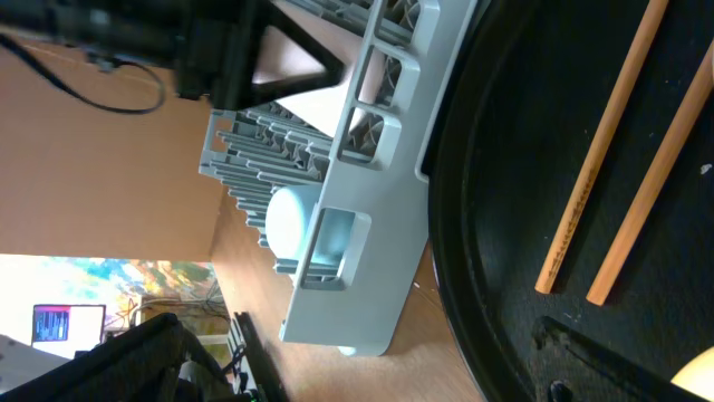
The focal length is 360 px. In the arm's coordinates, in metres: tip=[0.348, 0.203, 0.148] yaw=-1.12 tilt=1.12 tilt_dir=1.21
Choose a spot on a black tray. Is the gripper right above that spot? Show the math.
Black tray: at (539, 63)
Where the gripper would land: (607, 321)
Offset right in the image ~ -0.012 m
Offset up in the image ~ 0.157 m
Image right, in the arm's axes = (cos(yaw), sin(yaw)) = (cos(-1.12), sin(-1.12)) = (0.436, -0.900)
Image up, in the arm's axes = (-sin(yaw), cos(yaw)) = (0.900, 0.436)
Move = offset right * image right + offset up * image up = -0.012 * (0.436, -0.900) + 0.157 * (0.900, 0.436) = (0.136, 0.079) m
Goal = tip + move = (0.348, 0.203) + (0.136, 0.079) = (0.484, 0.282) m
Length of the move = sqrt(0.136**2 + 0.079**2) = 0.157 m
Lined up (within 0.02 m)? 0.157 >= 0.02, so no
